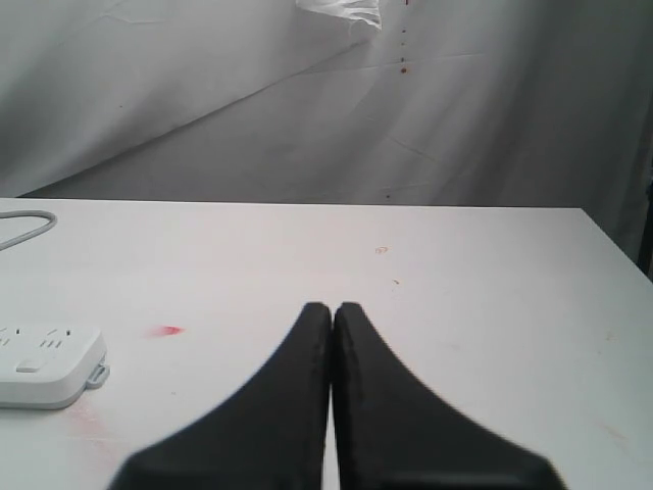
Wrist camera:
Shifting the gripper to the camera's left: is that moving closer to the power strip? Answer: yes
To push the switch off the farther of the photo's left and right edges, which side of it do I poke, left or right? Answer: left
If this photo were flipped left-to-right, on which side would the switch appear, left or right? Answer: right
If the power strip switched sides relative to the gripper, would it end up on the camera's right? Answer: yes
